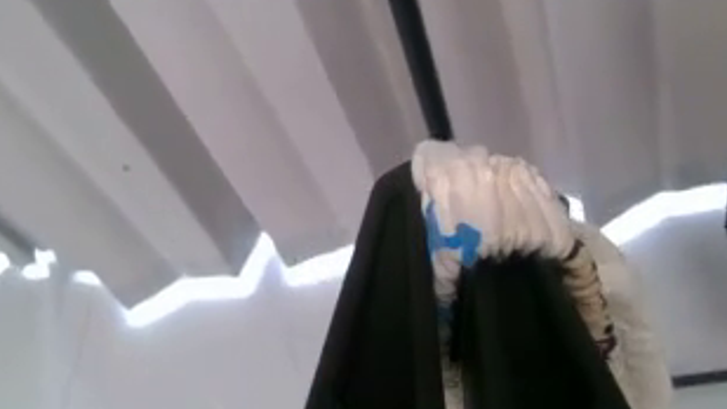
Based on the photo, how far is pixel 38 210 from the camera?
4.527 ft

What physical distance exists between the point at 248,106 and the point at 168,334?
554 mm

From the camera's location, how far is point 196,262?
1497mm

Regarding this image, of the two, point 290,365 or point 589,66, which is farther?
point 290,365

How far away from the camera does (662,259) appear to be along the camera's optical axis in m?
1.333

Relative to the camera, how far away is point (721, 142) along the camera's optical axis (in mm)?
1284

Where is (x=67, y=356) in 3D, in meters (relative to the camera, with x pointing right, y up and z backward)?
(-0.599, -0.305, -1.544)

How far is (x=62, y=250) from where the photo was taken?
57.11 inches

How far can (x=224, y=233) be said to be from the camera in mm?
1475

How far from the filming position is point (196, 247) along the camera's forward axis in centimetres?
146.7

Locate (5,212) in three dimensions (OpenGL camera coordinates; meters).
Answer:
(-0.649, -0.014, -1.386)

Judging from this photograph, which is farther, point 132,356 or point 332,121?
point 132,356

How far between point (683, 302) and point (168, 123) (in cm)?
90.8

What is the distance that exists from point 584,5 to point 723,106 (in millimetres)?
337

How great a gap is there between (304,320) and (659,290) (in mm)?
640

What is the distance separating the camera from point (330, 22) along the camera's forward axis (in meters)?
1.101

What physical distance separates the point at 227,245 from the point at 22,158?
15.85 inches

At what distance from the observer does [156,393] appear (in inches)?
57.28

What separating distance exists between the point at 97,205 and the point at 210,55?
42.4 centimetres

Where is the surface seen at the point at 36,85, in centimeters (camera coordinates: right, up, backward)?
(-48.9, 17.9, -114.1)
